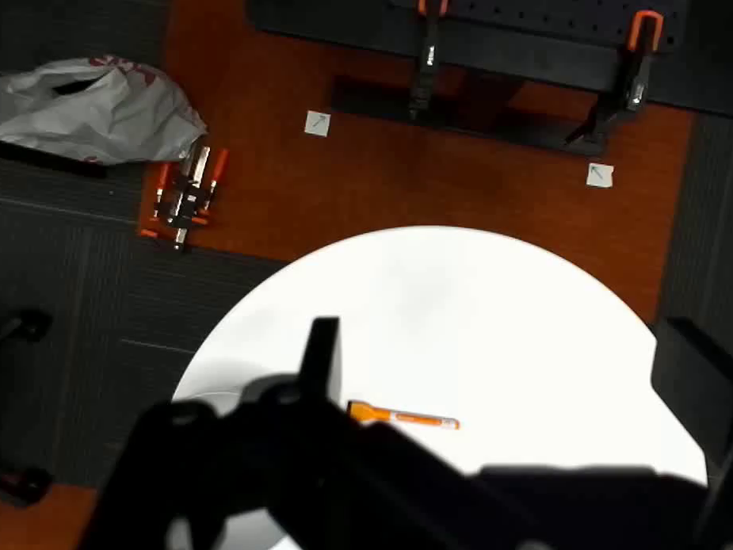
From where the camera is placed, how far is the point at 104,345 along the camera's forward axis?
4.380 ft

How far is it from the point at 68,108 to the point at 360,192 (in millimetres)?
594

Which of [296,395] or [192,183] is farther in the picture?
[192,183]

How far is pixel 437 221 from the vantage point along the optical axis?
133.0 centimetres

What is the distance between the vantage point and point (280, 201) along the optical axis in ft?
4.32

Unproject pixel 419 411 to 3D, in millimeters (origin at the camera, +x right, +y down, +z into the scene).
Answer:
(57, 147, 623)

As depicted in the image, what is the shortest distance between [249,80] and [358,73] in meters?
0.24

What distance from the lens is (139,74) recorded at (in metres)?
1.14

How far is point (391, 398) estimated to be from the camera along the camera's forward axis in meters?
0.62

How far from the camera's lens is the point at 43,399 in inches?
52.91

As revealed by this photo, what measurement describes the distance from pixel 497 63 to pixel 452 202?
596 mm

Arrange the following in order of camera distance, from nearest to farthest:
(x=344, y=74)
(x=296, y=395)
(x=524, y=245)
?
(x=296, y=395), (x=524, y=245), (x=344, y=74)

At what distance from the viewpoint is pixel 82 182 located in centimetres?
133.2

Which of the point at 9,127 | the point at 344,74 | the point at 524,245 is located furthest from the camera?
the point at 344,74

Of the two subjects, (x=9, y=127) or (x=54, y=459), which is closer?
(x=9, y=127)

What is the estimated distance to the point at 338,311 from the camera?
0.62 metres

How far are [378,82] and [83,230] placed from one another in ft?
2.43

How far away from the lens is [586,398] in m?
0.62

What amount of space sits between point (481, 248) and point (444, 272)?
46 mm

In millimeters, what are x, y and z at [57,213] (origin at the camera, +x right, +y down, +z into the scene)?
(-693, -138, 1332)

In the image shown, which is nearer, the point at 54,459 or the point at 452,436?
the point at 452,436

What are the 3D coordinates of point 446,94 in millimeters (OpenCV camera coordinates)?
(178, -400, 1284)

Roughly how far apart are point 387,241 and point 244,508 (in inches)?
19.91
